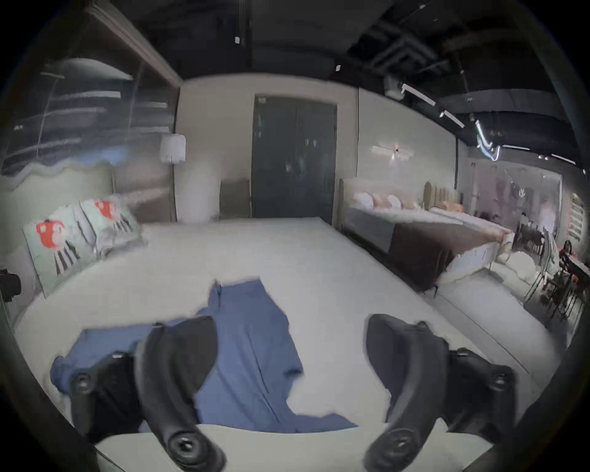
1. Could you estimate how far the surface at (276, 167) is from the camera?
Somewhere near 2.74 m.
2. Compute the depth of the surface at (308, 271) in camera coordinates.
Approximately 0.63 m.
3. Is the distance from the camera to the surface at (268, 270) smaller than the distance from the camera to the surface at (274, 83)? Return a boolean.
true
